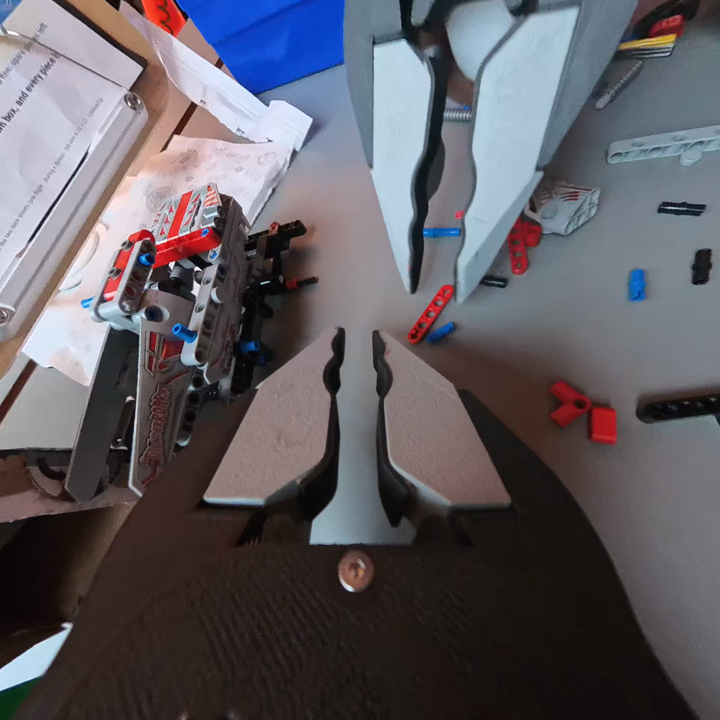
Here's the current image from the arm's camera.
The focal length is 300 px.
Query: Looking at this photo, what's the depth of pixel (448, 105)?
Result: 22.1 cm
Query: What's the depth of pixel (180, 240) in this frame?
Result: 15.8 cm
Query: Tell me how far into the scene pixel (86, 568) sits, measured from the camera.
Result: 19.4 cm
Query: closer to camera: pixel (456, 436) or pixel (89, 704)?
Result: pixel (89, 704)
